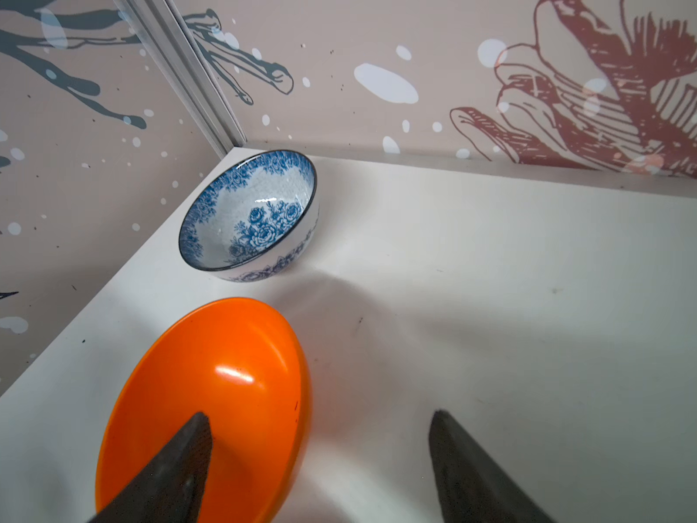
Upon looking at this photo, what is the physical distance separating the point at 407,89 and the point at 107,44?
343 millimetres

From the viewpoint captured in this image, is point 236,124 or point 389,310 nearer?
point 389,310

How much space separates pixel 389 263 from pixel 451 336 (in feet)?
0.21

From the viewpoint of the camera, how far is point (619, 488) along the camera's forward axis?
13.1 centimetres

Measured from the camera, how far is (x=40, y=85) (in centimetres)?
27.2

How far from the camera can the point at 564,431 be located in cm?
14.5

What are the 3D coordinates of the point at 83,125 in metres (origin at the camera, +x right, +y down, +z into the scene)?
(-0.307, -0.147, 0.308)

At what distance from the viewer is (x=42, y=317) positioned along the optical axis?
0.32 meters

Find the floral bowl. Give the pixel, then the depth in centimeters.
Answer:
(250,217), 27.0 centimeters

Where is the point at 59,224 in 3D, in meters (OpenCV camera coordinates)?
(-0.340, -0.041, 0.312)

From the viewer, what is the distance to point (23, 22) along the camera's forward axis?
252mm

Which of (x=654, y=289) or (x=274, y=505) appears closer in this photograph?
(x=274, y=505)

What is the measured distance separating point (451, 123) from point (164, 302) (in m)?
0.31

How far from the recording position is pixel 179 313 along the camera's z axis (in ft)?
0.83

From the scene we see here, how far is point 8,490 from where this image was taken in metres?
0.20

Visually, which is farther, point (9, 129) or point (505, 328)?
point (9, 129)

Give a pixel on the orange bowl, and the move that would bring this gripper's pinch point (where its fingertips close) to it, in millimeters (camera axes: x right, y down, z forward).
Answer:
(221, 385), offset (-69, 23, 82)

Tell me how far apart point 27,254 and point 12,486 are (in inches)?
8.62

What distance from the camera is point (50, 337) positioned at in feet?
1.08
